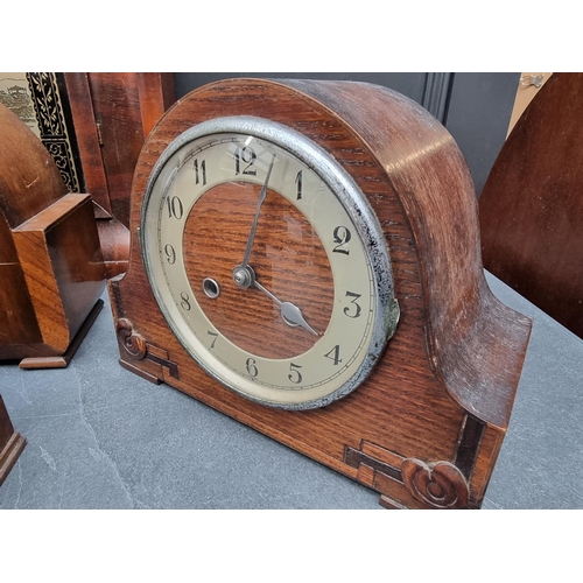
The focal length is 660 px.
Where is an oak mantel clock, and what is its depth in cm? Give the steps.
Position in the image: (323, 282)
Edges: (173, 107), (487, 478)
Size in pixels = sqrt((487 - 173)^2 + (478 - 107)^2) = 486 px
Physical size ≈ 26.2 cm
Depth = focal length * physical size / size in pixels = 660 * 26.2 / 486 = 35.6 cm
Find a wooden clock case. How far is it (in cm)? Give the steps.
Position in the image: (434, 289)
Edges: (259, 79), (469, 506)
Size in pixels = sqrt((469 - 259)^2 + (506 - 79)^2) = 476 px
Physical size ≈ 25.2 cm
Depth = focal length * physical size / size in pixels = 660 * 25.2 / 476 = 34.9 cm
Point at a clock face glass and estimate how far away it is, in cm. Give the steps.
Position in the image: (266, 262)
Edges: (194, 130), (341, 395)
Size in pixels = sqrt((341 - 194)^2 + (395 - 130)^2) = 303 px
Physical size ≈ 16.6 cm
Depth = focal length * physical size / size in pixels = 660 * 16.6 / 303 = 36.2 cm
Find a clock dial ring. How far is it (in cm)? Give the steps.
Position in the image: (362, 238)
Edges: (198, 126), (345, 394)
Size in pixels = sqrt((345 - 198)^2 + (394 - 126)^2) = 306 px
Physical size ≈ 15.7 cm
Depth = focal length * physical size / size in pixels = 660 * 15.7 / 306 = 33.9 cm
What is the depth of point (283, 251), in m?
0.354
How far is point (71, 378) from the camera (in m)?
0.465
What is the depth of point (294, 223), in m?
0.343
